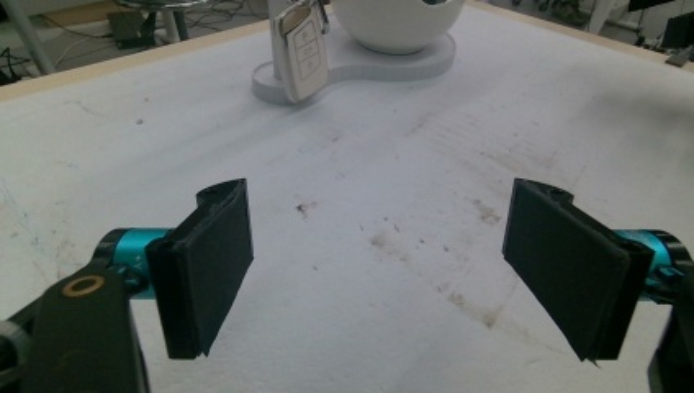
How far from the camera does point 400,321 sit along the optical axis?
170 millimetres

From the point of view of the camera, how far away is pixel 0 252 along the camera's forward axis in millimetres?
181

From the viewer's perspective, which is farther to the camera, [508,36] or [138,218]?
[508,36]

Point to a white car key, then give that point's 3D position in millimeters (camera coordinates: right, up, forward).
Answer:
(301, 56), at (-36, 112, 283)

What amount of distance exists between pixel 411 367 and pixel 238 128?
20.8 centimetres

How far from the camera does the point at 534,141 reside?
0.29 m

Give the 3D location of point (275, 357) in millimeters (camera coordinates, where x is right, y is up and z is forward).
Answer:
(-31, -70, 154)

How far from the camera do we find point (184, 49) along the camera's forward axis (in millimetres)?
376

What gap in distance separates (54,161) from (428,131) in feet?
0.88

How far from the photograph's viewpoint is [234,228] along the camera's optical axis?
0.09m

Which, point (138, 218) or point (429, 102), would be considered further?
point (429, 102)

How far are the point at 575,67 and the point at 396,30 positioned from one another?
247 millimetres

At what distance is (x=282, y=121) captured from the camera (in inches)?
11.30

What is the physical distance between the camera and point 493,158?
0.27 metres

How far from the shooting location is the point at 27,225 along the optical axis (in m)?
0.20

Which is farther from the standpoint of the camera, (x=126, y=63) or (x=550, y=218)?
(x=126, y=63)

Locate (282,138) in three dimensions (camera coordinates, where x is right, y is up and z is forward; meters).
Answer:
(-0.049, 0.044, 0.270)

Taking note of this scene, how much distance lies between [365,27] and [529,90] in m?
0.18
